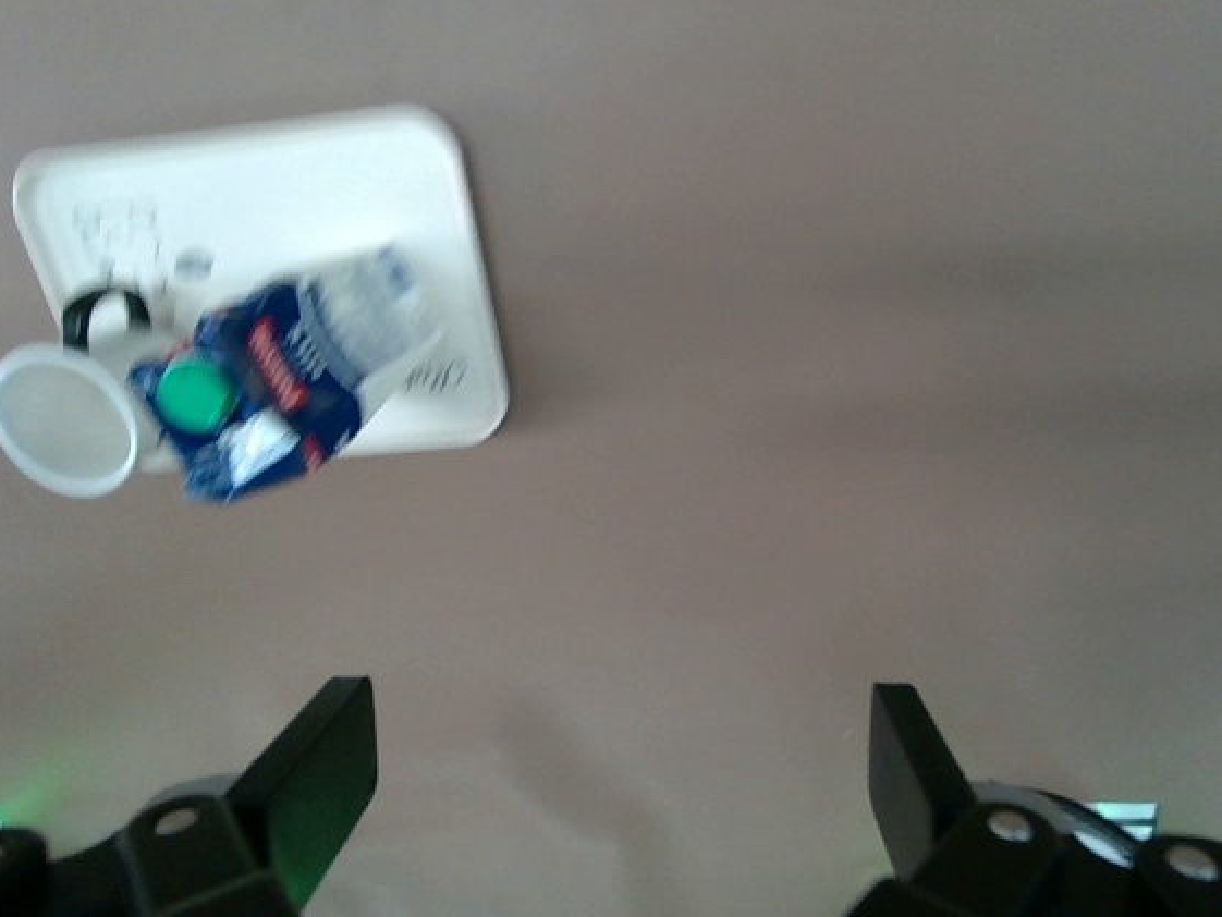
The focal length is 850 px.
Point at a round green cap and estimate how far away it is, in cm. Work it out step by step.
Location: (194, 395)
Endpoints: (159, 378), (229, 413)
Size in pixels = sqrt((229 - 159)^2 + (413 - 378)^2) = 78 px
Actual size: about 3.4 cm
Depth = focal length * actual size / size in pixels = 850 * 3.4 / 78 = 37.1 cm
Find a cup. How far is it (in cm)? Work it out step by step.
Location: (68, 421)
Endpoints: (43, 342), (143, 454)
Size in pixels = sqrt((143 - 43)^2 + (454 - 342)^2) = 150 px
Actual size: about 8.9 cm
Depth = focal length * actual size / size in pixels = 850 * 8.9 / 150 = 50.4 cm
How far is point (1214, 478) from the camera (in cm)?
55.6
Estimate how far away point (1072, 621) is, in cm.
60.5
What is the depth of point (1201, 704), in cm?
62.0
